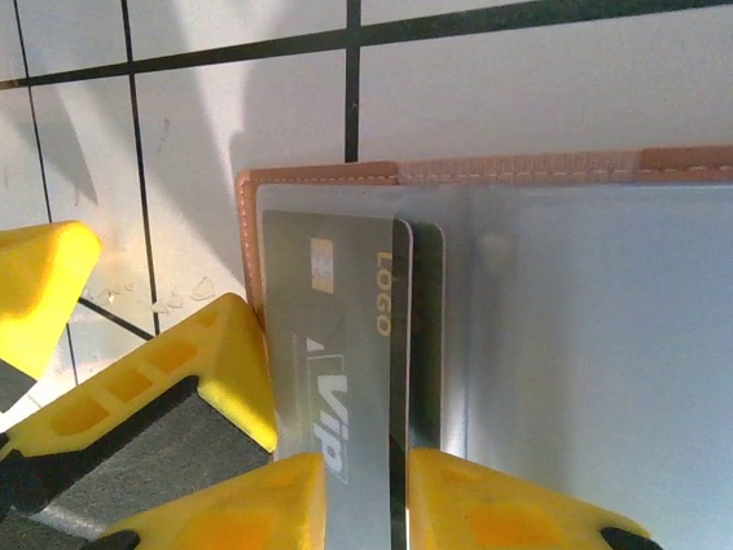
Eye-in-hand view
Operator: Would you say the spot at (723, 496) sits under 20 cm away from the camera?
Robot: yep
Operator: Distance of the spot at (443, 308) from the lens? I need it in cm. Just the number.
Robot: 9.2
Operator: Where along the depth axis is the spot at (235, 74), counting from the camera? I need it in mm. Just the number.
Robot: 136
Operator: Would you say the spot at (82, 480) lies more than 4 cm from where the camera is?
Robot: yep
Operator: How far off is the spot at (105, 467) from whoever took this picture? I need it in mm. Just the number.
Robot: 92
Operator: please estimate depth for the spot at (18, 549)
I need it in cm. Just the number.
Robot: 8.8
